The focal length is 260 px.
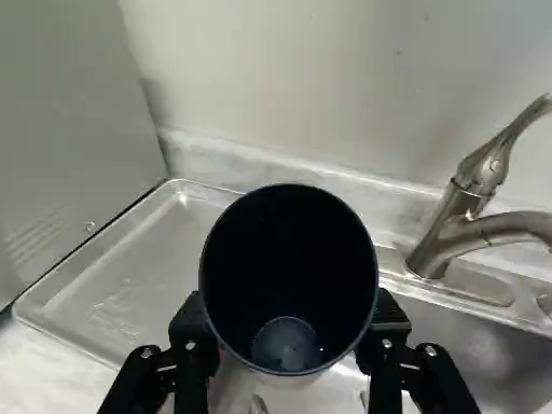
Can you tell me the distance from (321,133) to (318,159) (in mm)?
46

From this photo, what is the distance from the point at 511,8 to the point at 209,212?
49.0cm

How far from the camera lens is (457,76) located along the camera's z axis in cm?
32.9

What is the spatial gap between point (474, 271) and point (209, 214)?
455 mm

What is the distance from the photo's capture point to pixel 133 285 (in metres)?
0.36

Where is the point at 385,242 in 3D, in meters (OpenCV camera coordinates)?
(0.190, 0.062, 0.437)

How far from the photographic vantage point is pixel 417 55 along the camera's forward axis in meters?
0.33

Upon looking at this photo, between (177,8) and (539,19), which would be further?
(177,8)

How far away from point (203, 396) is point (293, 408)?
1.360ft

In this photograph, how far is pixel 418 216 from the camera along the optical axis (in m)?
0.42

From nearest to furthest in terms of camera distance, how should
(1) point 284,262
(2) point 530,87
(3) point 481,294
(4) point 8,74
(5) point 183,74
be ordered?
(1) point 284,262 → (4) point 8,74 → (2) point 530,87 → (3) point 481,294 → (5) point 183,74

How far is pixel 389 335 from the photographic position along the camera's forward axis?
11.6 centimetres

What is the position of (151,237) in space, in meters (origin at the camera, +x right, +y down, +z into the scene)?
(-0.206, 0.052, 0.432)

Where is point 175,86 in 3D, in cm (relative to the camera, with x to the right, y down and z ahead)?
(-17.6, -20.8, 47.9)

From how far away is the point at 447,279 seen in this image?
0.36 meters

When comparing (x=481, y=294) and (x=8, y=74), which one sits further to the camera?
(x=481, y=294)

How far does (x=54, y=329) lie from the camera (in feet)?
0.97

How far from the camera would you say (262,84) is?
0.42 metres

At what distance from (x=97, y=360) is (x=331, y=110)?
1.459 ft

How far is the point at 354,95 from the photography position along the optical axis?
384 millimetres

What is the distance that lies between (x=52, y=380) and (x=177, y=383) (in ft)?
0.91

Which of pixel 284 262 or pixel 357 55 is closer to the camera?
pixel 284 262

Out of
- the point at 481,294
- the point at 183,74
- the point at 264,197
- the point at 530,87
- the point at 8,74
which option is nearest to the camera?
the point at 264,197
